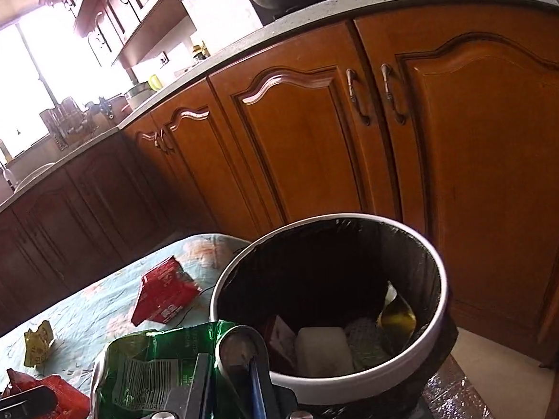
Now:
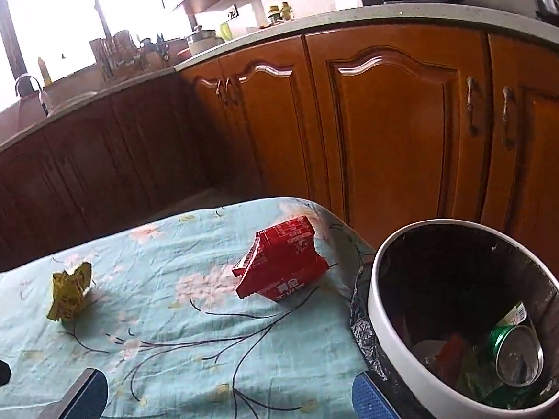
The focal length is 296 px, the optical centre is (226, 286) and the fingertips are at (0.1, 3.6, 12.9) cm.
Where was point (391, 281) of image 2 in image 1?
[241, 291]
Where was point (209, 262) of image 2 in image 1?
[128, 304]
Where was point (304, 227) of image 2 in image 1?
[169, 264]
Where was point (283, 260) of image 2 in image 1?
[159, 293]
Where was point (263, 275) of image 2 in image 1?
[147, 306]
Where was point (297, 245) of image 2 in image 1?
[164, 279]
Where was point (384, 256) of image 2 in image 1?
[232, 272]
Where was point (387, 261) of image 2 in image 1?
[234, 276]
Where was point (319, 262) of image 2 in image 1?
[187, 288]
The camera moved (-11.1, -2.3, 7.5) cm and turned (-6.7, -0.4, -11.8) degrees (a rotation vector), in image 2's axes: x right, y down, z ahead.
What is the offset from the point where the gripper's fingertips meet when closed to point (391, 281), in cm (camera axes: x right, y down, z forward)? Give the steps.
Match in image 1: (241, 291)
Lens distortion: too large to triangulate
Estimated depth: about 21.8 cm
Right of the camera: about 13.6 cm
Down from the camera: about -0.4 cm
From the fingertips = (right, down, depth) - fingertips = (13.6, -0.4, 21.8) - (0.1, 3.6, 12.9) = (13.5, -4.0, 8.9) cm
Would the fingertips close on that exact spot? no
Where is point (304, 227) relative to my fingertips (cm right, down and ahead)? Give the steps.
Match in image 1: (169, 264)
Lens distortion: small
With the camera's turn undone = (169, 264) rotated by (6.7, 0.4, 11.8) degrees = (180, 218)
Parallax in x = 180 - 304 = -124 px
Pixels from centre = 180 - 226 = -46 px
Depth = (focal length * move right - pixels from centre * move ahead) / parallax = (296 * (-11.1) - (-46) * 7.5) / (-124) = (-3285.6 - (-345)) / (-124) = -2940.6 / (-124) = 23.7 cm
Right of the camera: about 6.4 cm
Down from the camera: about -4.9 cm
From the fingertips = (right, down, depth) - fingertips = (6.4, -4.9, 23.7) - (0.1, 3.6, 12.9) = (6.3, -8.5, 10.8) cm
Would the fingertips close on that exact spot? no
